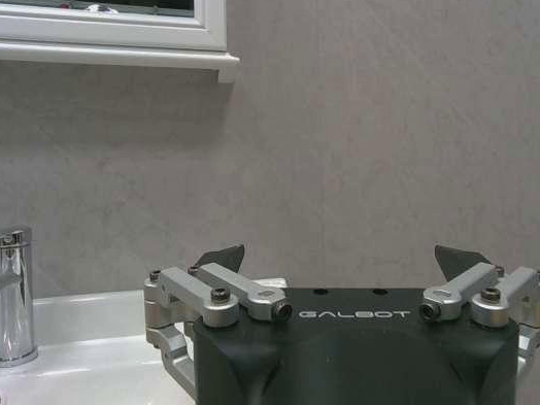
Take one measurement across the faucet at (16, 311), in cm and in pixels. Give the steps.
True size ≈ 19.2 cm
Opposite edges: (16, 227), (16, 365)
Size in pixels = 365 - 227 = 138 px
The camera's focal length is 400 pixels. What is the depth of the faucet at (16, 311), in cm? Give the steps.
Depth = focal length · true size / size in pixels = 400 · 19.2 / 138 = 55.7 cm
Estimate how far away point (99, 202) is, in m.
0.669
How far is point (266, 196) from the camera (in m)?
0.745
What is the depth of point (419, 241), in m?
0.823
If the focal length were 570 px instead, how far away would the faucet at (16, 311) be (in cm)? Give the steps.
Depth = focal length · true size / size in pixels = 570 · 19.2 / 138 = 79.3 cm
